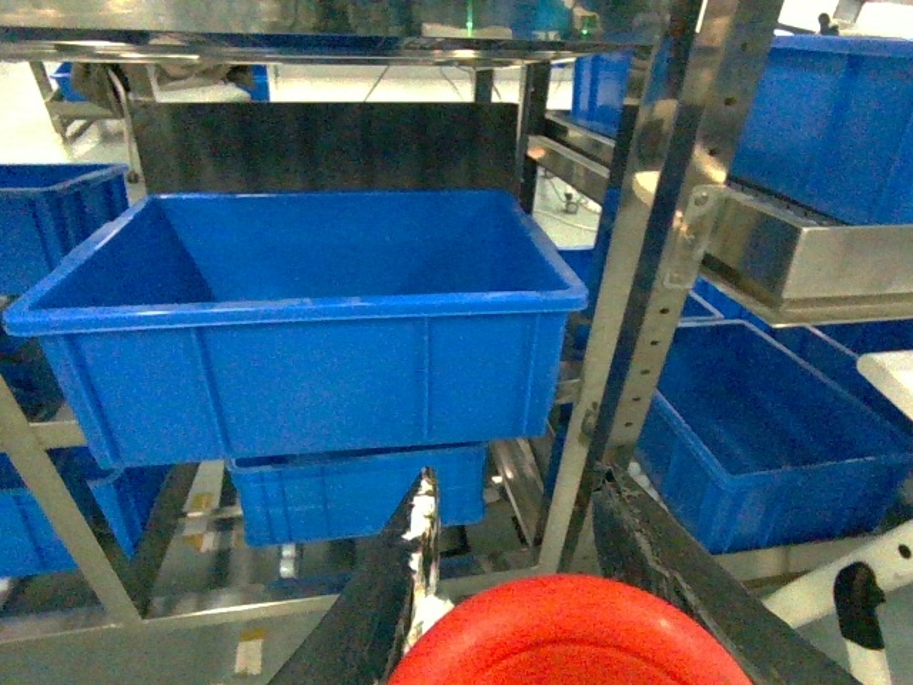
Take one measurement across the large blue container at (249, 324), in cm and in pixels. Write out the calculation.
Real size ≈ 43.9 cm
Endpoints: (37, 338), (584, 302)
Size in pixels = √((584 − 37)² + (338 − 302)²) = 548 px
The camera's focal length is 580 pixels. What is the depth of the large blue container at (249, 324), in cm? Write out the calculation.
Distance from the camera = focal length × real size ÷ size in pixels = 580 × 43.9 ÷ 548 = 46.5 cm
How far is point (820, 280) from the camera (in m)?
0.550
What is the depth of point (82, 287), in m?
0.512
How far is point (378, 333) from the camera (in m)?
0.481
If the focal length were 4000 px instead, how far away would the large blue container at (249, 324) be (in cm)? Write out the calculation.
Distance from the camera = focal length × real size ÷ size in pixels = 4000 × 43.9 ÷ 548 = 320.4 cm
